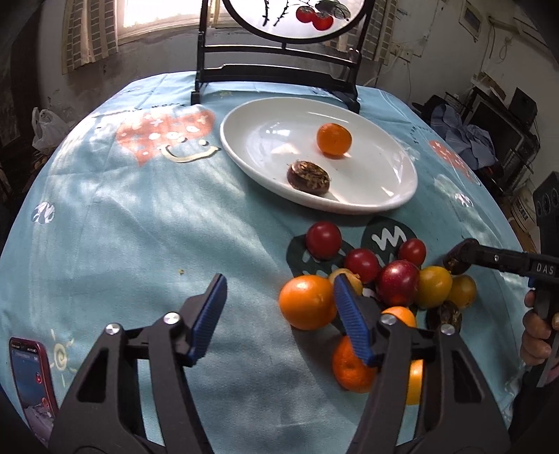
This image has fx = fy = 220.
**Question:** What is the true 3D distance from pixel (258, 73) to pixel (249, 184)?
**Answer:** Close to 32.6 centimeters.

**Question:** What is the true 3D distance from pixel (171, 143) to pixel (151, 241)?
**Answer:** Close to 15.0 centimeters.

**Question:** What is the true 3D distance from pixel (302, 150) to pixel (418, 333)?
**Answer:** Close to 24.4 centimeters.

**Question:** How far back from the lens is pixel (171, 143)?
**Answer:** Around 24.2 centimeters.

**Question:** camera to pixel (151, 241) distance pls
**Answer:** Roughly 15.8 centimeters.

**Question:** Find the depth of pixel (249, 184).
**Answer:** Pixel (249, 184) sits about 21.6 centimeters away.

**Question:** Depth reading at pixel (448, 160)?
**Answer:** Depth: 35.1 centimeters.

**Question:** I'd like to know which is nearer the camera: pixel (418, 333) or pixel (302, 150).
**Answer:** Pixel (418, 333) is closer to the camera.

